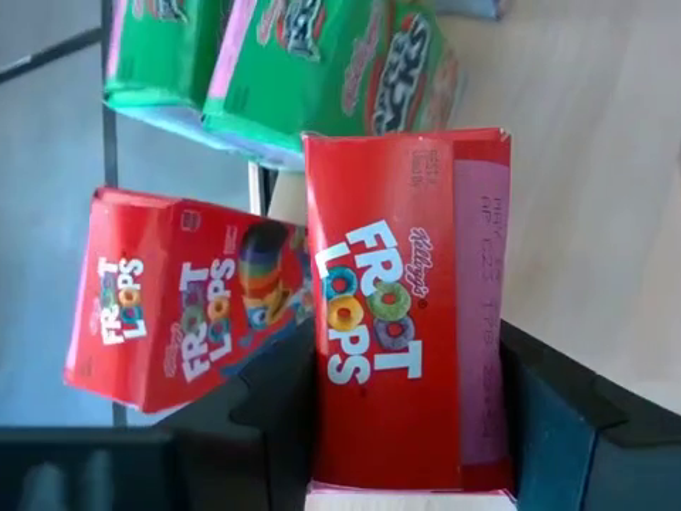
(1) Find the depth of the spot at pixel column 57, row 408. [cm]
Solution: roughly 187.8 cm
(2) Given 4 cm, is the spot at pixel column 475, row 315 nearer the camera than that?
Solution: no
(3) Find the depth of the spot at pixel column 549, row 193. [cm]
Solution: roughly 20.9 cm
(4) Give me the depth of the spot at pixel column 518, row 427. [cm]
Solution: roughly 8.2 cm
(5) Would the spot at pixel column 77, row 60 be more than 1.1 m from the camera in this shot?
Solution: yes
